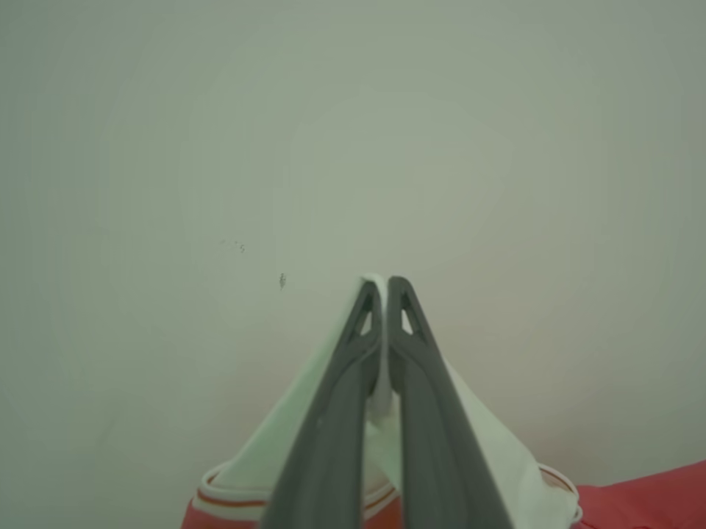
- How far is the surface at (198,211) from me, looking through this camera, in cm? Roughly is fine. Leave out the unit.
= 23
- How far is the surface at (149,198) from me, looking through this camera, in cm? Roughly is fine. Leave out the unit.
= 22
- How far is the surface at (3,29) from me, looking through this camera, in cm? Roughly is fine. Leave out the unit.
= 18
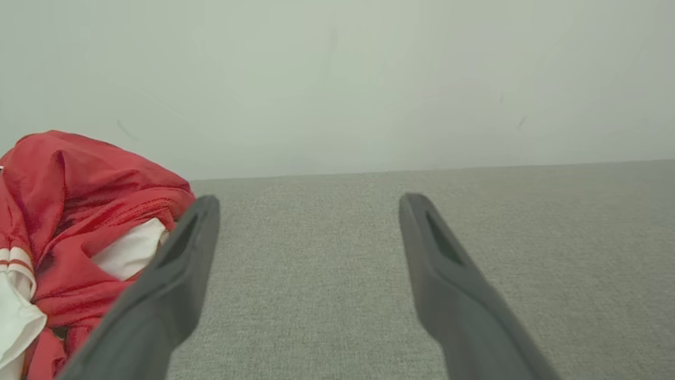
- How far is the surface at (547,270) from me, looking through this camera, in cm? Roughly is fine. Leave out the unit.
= 33
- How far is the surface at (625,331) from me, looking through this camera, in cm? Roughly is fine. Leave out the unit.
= 28
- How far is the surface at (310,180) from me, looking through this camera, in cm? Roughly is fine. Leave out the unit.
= 49
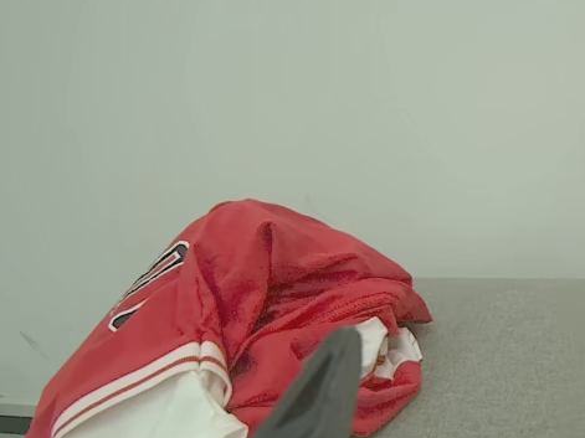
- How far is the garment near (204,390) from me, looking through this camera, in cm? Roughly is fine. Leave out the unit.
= 32
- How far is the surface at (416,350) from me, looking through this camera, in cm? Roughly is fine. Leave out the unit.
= 38
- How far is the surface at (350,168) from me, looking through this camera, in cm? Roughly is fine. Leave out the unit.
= 71
